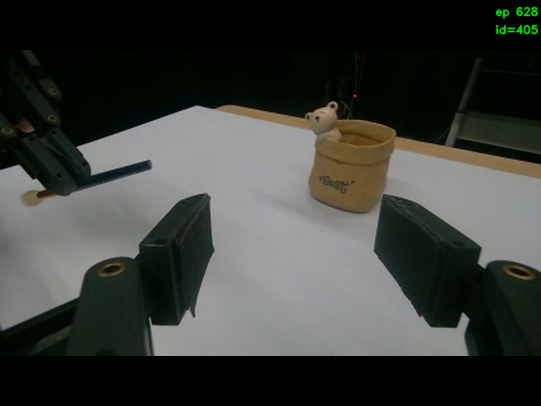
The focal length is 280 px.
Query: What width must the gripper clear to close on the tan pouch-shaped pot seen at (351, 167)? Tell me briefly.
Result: Around 7.2 cm across.
